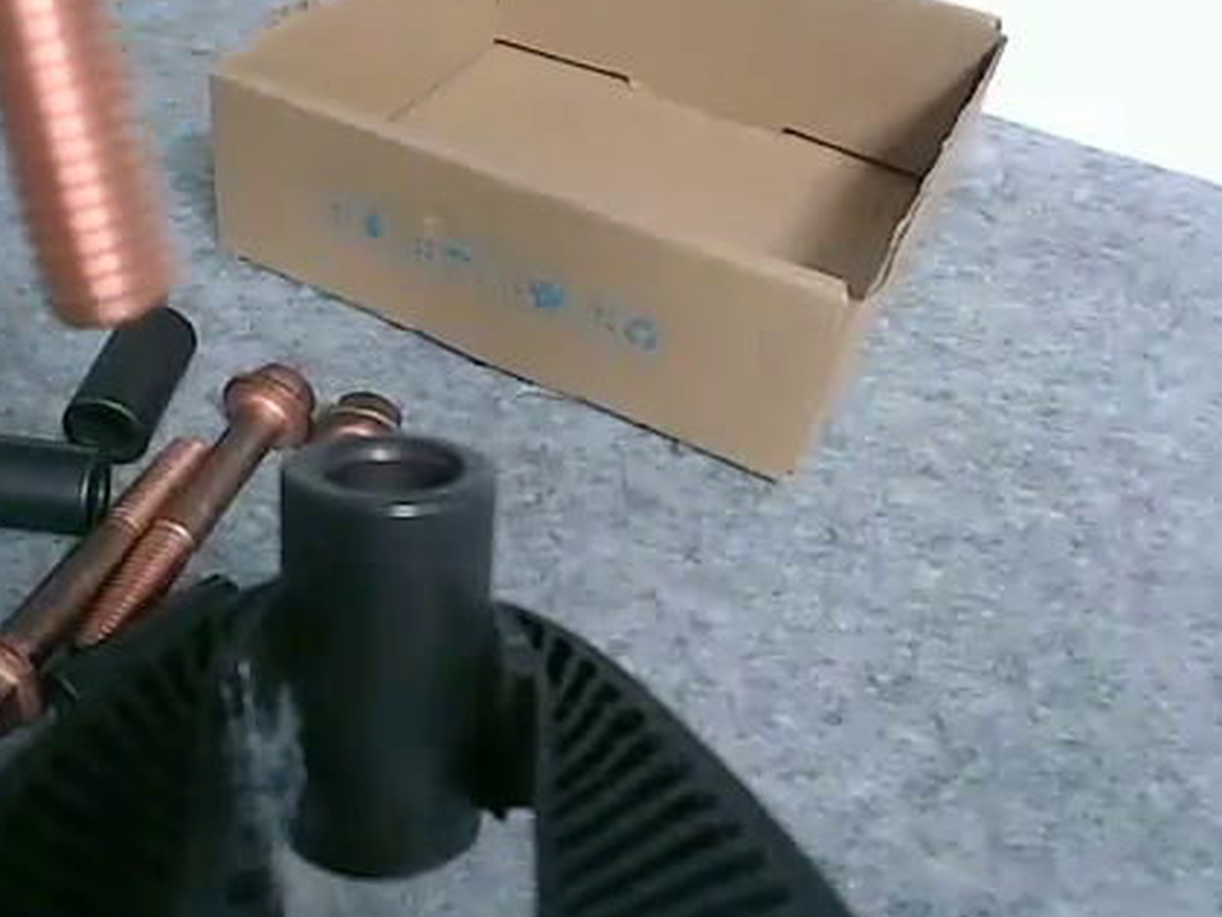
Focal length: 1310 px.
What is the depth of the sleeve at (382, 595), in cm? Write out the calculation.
Actual size ≈ 3.8 cm
Opposite edges: (377, 433), (392, 877)
Size in pixels = √((392 − 377)² + (877 − 433)²) = 444 px
Distance from the camera = focal length × actual size ÷ size in pixels = 1310 × 3.8 ÷ 444 = 11.2 cm
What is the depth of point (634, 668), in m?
0.24
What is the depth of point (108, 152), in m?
0.09
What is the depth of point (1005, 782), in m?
0.23
